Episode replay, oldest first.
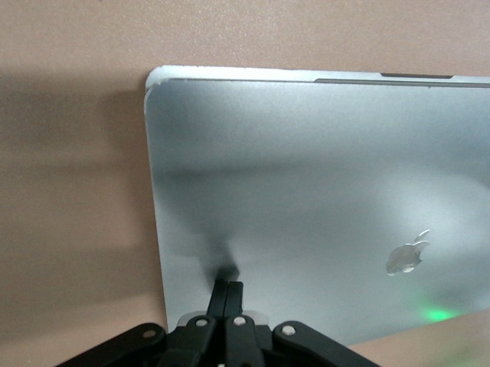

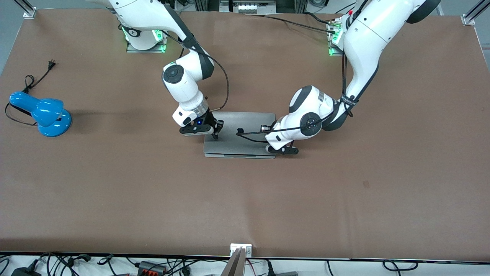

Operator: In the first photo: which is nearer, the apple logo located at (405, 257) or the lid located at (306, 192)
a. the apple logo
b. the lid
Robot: b
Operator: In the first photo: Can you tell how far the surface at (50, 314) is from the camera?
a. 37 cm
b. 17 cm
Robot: b
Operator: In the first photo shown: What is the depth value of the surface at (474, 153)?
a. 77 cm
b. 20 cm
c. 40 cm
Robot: b
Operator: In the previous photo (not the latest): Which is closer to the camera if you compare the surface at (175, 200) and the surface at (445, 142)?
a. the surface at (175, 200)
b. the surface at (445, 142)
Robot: a
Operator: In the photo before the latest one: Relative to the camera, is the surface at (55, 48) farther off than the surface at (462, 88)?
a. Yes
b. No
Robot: b
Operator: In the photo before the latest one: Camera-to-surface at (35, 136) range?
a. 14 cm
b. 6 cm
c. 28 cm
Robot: a
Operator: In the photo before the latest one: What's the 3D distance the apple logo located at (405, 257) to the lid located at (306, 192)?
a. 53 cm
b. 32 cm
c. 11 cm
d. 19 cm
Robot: c
